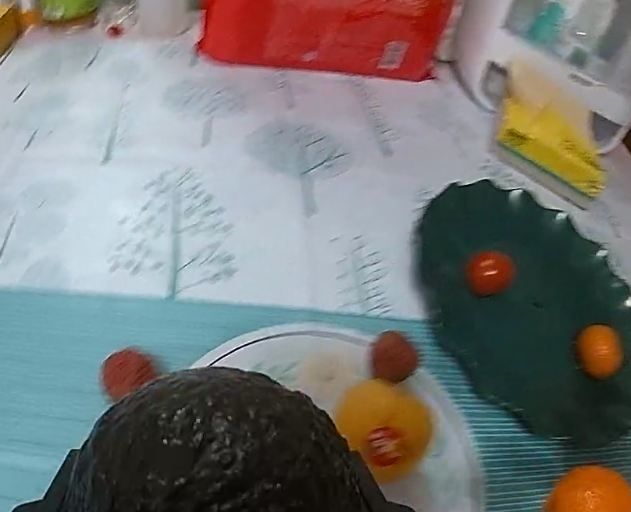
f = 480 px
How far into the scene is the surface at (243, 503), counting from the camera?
6.2 cm
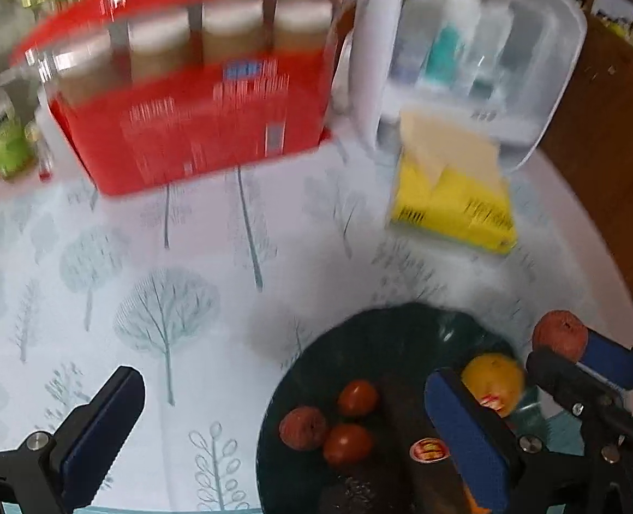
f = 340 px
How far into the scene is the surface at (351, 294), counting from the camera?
29.2 cm
